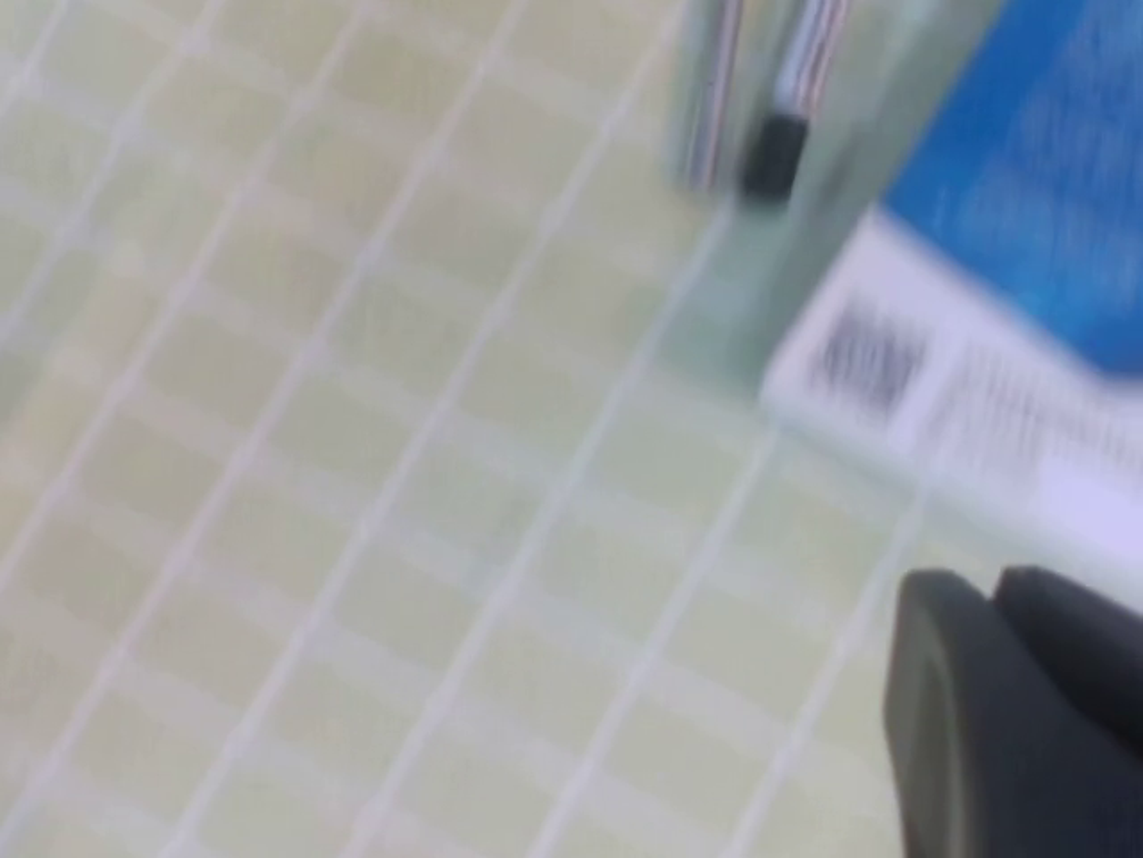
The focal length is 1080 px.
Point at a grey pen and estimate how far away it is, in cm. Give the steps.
Position in the image: (768, 177)
Edge pixels: (774, 91), (816, 105)
Span in pixels = sqrt((816 - 774)^2 + (105 - 91)^2) = 44 px
Actual span ≈ 1.4 cm
Distance = focal length * actual span / span in pixels = 1080 * 1.4 / 44 = 34.4 cm
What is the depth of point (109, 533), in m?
0.346
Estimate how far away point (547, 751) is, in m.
0.320
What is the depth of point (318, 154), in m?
0.363
